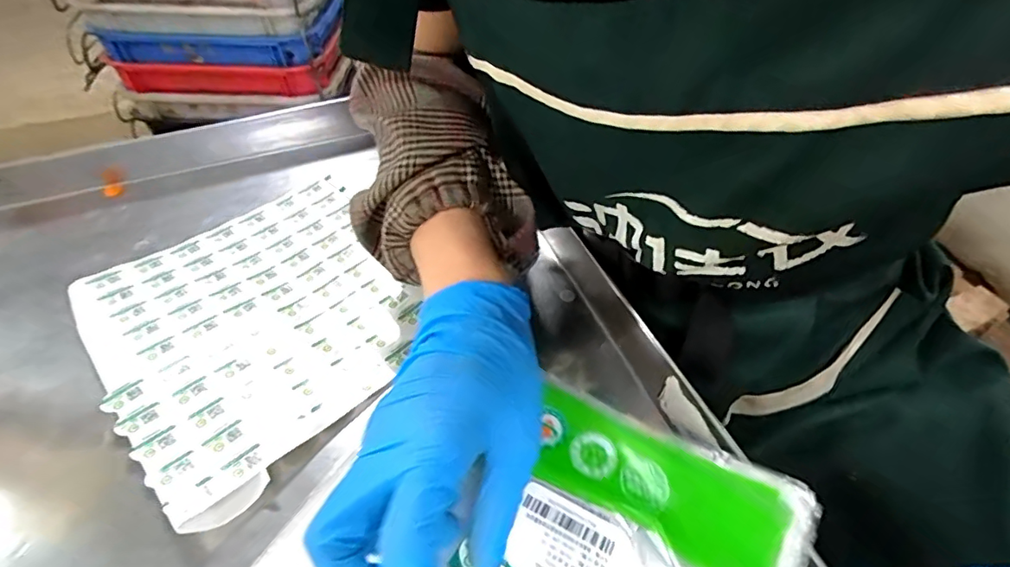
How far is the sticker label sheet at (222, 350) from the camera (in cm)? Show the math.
Opposite edges: (114, 428), (419, 299)
True span ≈ 22.7 cm
Apparent span = √((419 − 114)² + (428 − 299)²) = 331 px
Focal length ≈ 530 px
Distance = focal length × true span ÷ apparent span = 530 × 22.7 ÷ 331 = 36.3 cm
